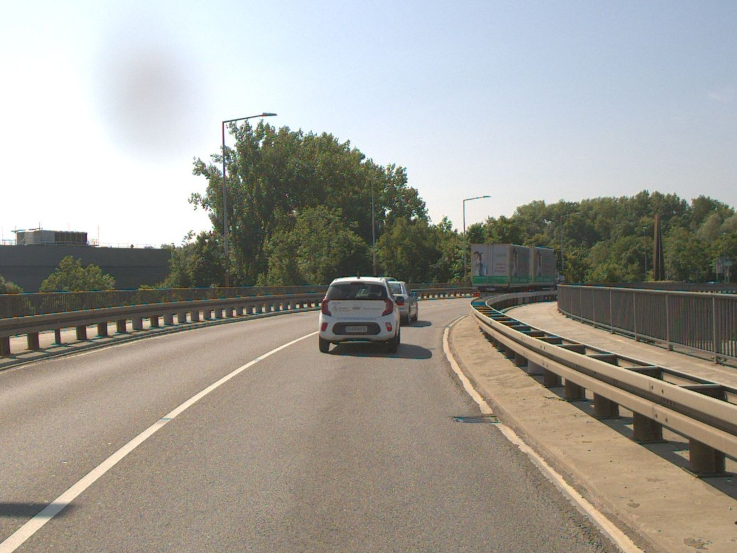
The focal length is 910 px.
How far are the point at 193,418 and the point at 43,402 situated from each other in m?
2.31

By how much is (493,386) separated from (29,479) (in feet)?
23.7

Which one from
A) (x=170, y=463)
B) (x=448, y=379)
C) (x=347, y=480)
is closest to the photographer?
(x=347, y=480)

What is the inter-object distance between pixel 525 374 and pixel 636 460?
609cm

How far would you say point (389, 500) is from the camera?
637cm

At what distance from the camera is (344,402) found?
1135 cm

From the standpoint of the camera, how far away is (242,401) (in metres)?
11.1

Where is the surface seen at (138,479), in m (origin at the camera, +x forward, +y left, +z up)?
(6.71, 1.72, -1.45)

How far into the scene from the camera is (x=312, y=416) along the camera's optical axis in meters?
9.96

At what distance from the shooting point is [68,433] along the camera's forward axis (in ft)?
29.0

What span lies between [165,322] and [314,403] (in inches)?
656

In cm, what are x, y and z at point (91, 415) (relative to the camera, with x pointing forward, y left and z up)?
(991, 307, -146)

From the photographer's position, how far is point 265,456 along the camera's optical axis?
7.82 m

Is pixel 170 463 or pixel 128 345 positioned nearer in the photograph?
pixel 170 463

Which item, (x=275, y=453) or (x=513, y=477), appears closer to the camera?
(x=513, y=477)

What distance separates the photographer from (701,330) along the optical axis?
14601 millimetres

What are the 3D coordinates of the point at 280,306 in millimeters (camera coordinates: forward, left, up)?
(40300, 3931, -1284)

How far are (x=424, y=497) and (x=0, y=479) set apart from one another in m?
3.19

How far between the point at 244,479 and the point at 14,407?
4770mm

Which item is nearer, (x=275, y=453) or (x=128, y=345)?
(x=275, y=453)

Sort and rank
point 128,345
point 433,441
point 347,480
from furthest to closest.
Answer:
point 128,345 → point 433,441 → point 347,480

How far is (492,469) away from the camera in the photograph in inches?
298

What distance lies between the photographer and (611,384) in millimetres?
8163
